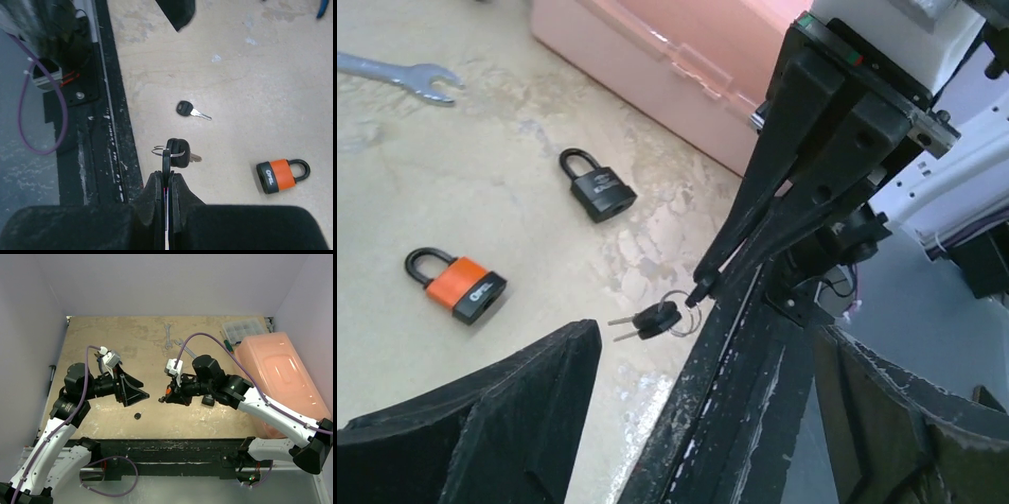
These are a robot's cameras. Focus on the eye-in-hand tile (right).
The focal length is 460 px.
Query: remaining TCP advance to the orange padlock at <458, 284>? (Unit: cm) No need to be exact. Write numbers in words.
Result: fifteen centimetres
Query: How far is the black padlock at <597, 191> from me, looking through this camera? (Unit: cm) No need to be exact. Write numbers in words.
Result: forty-eight centimetres
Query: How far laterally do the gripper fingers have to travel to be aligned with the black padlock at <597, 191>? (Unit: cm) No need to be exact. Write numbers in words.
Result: thirteen centimetres left
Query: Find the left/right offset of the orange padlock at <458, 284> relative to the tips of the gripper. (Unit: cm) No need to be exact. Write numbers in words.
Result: twenty-one centimetres left
